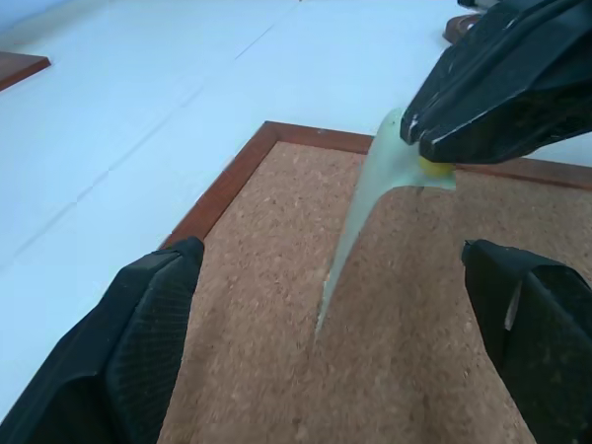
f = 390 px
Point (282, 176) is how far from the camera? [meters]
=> 0.228
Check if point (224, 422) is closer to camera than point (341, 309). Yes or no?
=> yes
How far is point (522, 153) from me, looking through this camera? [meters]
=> 0.082
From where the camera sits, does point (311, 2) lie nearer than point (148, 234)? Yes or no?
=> no
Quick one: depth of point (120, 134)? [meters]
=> 0.303
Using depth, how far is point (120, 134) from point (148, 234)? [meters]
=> 0.127
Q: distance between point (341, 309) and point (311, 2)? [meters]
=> 0.500
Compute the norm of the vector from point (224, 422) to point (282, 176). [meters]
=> 0.137
